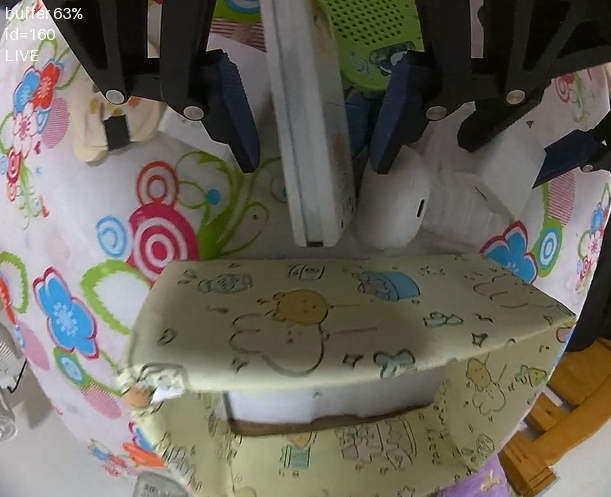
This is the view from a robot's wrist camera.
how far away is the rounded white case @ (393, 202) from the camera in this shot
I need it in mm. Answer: Roughly 119 millimetres.
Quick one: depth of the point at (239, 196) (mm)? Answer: 149 millimetres, roughly.
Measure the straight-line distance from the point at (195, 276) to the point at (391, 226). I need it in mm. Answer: About 94 millimetres, straight-line.
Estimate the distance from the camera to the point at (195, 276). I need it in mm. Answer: Estimated at 121 millimetres.
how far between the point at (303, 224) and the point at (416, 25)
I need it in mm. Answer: Around 141 millimetres.
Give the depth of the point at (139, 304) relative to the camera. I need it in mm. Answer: The point at (139, 304) sits about 163 millimetres away.
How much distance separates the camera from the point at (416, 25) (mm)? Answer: About 116 millimetres.
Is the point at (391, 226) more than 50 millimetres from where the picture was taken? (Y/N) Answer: Y
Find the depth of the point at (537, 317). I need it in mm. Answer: Depth: 82 millimetres.
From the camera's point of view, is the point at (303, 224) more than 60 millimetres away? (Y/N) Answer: Y
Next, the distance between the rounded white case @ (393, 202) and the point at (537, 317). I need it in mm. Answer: Straight line: 84 millimetres.
